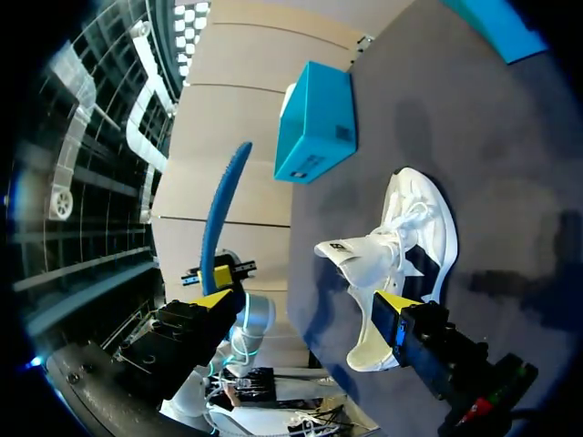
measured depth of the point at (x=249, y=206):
1.7 m
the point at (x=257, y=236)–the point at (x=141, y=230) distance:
6.5 m
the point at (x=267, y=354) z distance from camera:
1.9 m
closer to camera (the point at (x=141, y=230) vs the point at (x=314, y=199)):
The point at (x=314, y=199)
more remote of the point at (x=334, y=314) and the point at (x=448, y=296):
The point at (x=334, y=314)
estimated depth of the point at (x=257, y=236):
1.7 m
